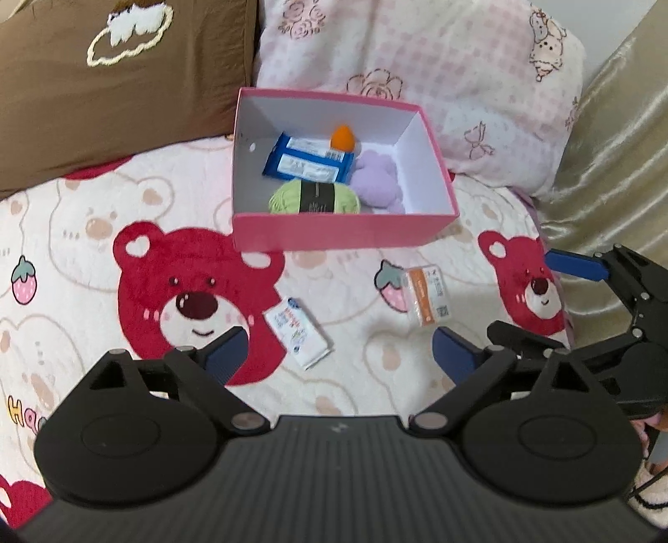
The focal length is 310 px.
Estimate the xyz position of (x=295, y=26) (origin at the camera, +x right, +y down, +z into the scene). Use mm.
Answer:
(-60, -332, 356)

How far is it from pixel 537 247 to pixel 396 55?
44.8 centimetres

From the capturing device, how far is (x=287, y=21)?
1.154ft

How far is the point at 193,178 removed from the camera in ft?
1.37

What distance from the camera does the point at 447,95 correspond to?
45.4 centimetres

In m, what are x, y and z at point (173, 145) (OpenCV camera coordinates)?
(-0.259, -0.177, 0.422)

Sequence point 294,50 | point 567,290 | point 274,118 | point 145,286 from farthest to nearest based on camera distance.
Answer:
point 567,290 > point 274,118 > point 294,50 > point 145,286

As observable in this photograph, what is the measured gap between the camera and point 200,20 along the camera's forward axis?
303 mm

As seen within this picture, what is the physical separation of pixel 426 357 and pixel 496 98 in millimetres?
448

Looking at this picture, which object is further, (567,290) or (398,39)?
(567,290)

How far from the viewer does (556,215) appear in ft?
2.70

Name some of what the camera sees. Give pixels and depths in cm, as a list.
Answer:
- white tissue pack (299, 332): 36.5 cm
- pink box (342, 232): 38.3 cm

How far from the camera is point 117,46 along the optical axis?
0.934ft

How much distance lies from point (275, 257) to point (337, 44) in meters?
0.33

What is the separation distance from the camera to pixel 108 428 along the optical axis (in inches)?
1.85

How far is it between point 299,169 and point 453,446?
1.440ft

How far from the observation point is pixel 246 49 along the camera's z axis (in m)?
0.38

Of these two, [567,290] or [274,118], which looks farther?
[567,290]
